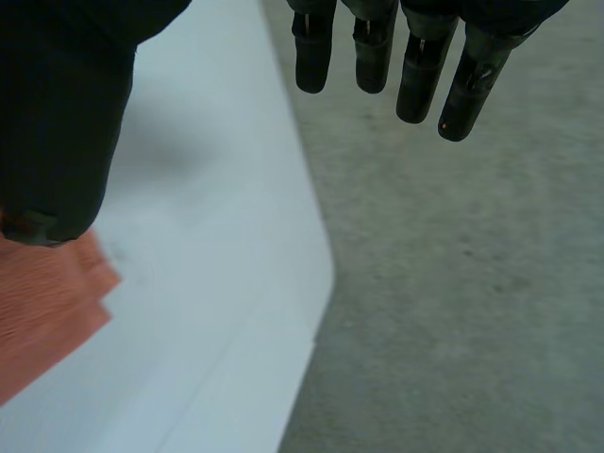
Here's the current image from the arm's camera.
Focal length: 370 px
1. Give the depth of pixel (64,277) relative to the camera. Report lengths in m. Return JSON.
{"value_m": 0.169}
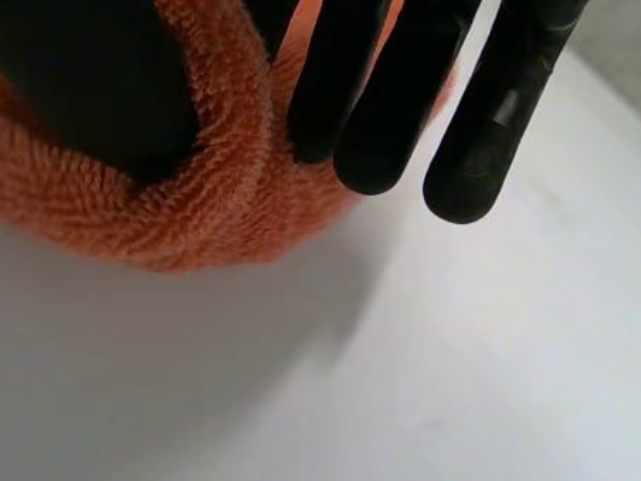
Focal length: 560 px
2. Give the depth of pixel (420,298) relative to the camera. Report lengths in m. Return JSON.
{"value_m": 0.189}
